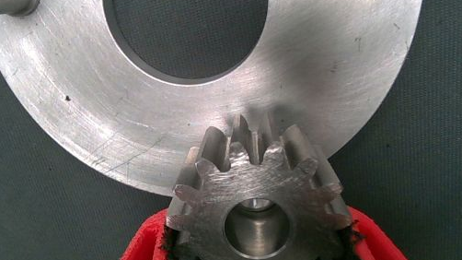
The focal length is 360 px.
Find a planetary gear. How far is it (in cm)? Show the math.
Pixel: (257, 214)
Opposite edges: (178, 180), (336, 236)
Size in pixels = √((336 − 178)² + (236 − 180)²) = 168 px
Actual size ≈ 3.7 cm
Depth = focal length × actual size / size in pixels = 360 × 3.7 / 168 = 7.9 cm
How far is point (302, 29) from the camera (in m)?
0.11
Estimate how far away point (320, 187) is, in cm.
7.5
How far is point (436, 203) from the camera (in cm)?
13.0
